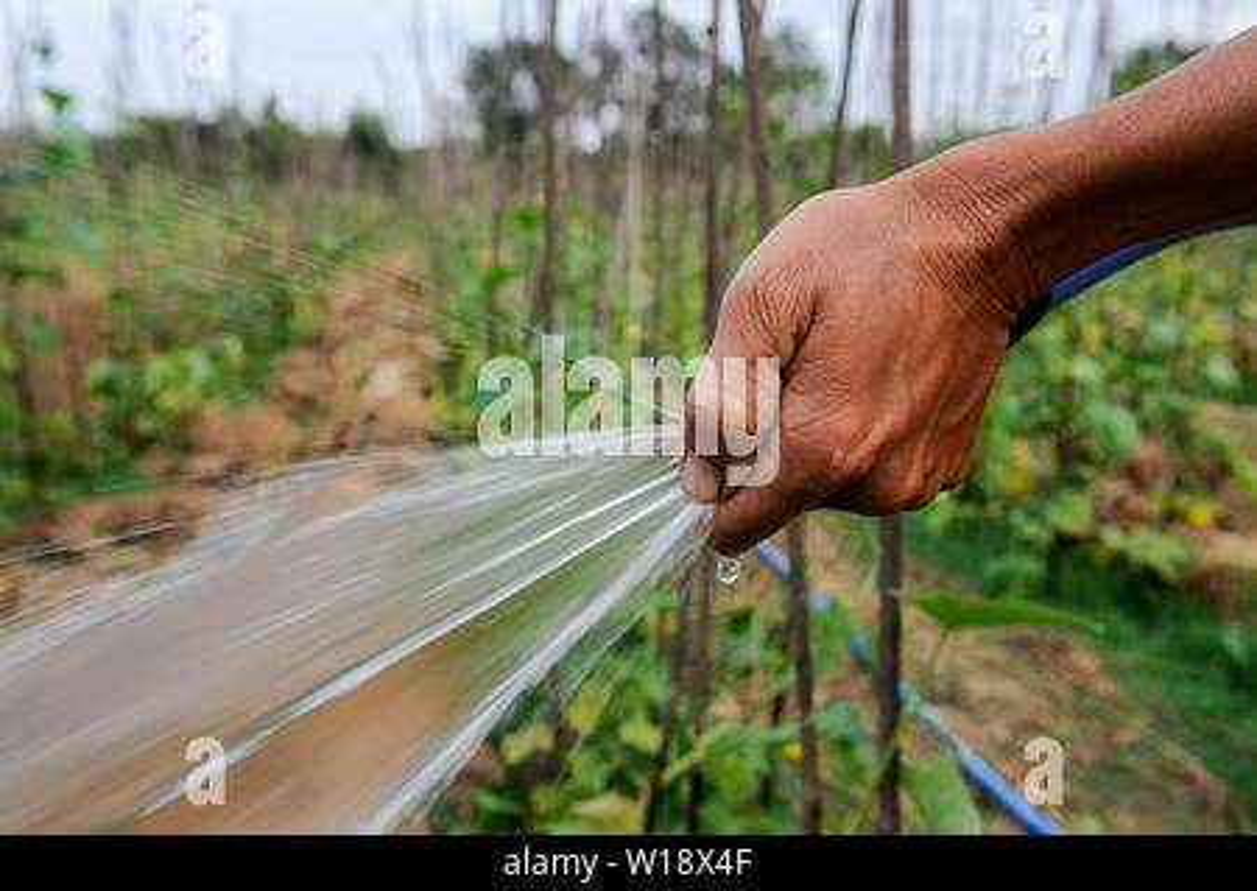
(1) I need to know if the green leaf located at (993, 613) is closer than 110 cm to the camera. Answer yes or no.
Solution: yes
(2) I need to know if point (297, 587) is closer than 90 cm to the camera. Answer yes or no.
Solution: yes
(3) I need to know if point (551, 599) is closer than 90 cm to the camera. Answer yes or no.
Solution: yes
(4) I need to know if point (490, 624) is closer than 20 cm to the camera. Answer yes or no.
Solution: no
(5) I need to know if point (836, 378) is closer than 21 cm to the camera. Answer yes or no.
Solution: no
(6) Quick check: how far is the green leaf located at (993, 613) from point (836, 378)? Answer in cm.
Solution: Looks like 12.9 cm.
